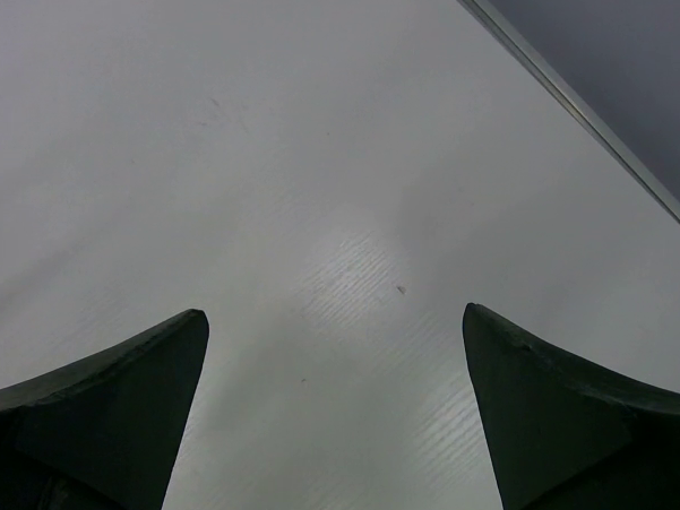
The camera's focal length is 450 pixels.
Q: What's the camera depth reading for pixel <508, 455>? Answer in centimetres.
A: 10.8 centimeters
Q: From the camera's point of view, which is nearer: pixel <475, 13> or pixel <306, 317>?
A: pixel <306, 317>
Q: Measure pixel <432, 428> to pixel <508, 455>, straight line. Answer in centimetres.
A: 19.8 centimeters
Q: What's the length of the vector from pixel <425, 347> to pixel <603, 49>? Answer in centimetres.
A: 26.5 centimeters
